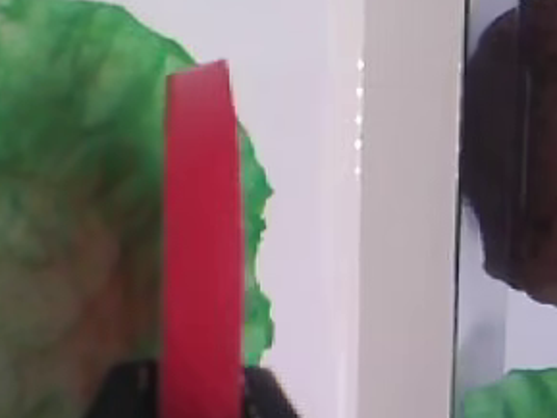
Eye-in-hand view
<question>How far from the camera would you say the surface at (91, 49) is?</question>
<answer>The camera is 0.154 m from the surface at (91, 49).</answer>
<question>What's the camera depth reading for the surface at (97, 191)?</question>
<answer>Its depth is about 0.160 m.</answer>
<question>I want to know how far the surface at (369, 378) is from the camera.</question>
<answer>I'd estimate 0.257 m.</answer>
<question>The surface at (369, 378) and the surface at (448, 83): distance?</question>
<answer>It comes to 0.081 m.</answer>
<question>How far does the surface at (413, 149) lie from the point of view of this shot?</question>
<answer>That's 0.243 m.</answer>
<question>Where along the depth axis is the surface at (141, 151), counting from the camera?</question>
<answer>The camera is 0.166 m from the surface at (141, 151).</answer>
<question>Tell me how far into the scene the surface at (448, 83) sits, measured from the camera.</question>
<answer>It's roughly 0.238 m from the lens.</answer>
<question>distance from the surface at (457, 58) to the surface at (141, 151)?</question>
<answer>Around 0.101 m.</answer>
